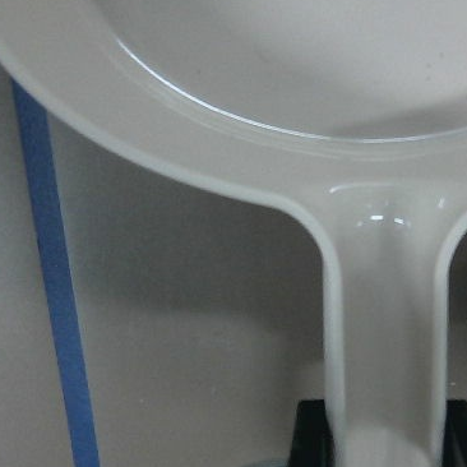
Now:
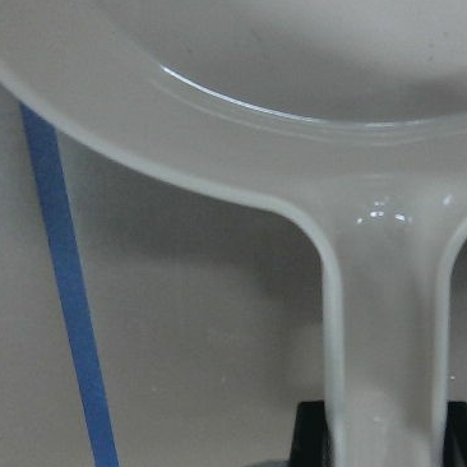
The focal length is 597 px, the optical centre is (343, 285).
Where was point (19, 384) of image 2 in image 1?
[3, 398]
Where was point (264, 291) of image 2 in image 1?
[256, 293]
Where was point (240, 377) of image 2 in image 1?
[231, 386]
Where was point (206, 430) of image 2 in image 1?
[195, 447]
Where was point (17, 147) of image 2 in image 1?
[10, 147]
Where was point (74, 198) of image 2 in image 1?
[65, 198]
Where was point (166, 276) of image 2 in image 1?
[156, 278]
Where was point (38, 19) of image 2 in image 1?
[31, 4]
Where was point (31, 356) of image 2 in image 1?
[16, 367]
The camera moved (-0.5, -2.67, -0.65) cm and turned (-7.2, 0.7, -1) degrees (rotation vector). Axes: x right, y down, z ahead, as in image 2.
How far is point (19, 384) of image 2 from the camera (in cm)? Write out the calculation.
In image 1: (3, 398)
Lens distortion: small
With the camera's turn undone = (3, 398) rotated by (7.2, -0.7, 1) degrees = (-3, 316)
Disparity in y = 316 - 384 = -68 px
Pixels from centre = 316 - 285 = 31 px
Depth = (focal length * move down - pixels from centre * move ahead) / disparity = (597 * (-2.67) - 31 * (-0.65)) / (-68) = (-1593.99 - (-20.15)) / (-68) = -1573.84 / (-68) = 23.1 cm
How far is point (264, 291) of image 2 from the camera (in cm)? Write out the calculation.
In image 1: (256, 293)
Lens distortion: small
With the camera's turn undone = (256, 293) rotated by (7.2, -0.7, 1) degrees = (248, 216)
Disparity in y = 216 - 291 = -75 px
Pixels from centre = 216 - 285 = -69 px
Depth = (focal length * move down - pixels from centre * move ahead) / disparity = (597 * (-2.67) - (-69) * (-0.65)) / (-75) = (-1593.99 - 44.85) / (-75) = -1638.84 / (-75) = 21.9 cm
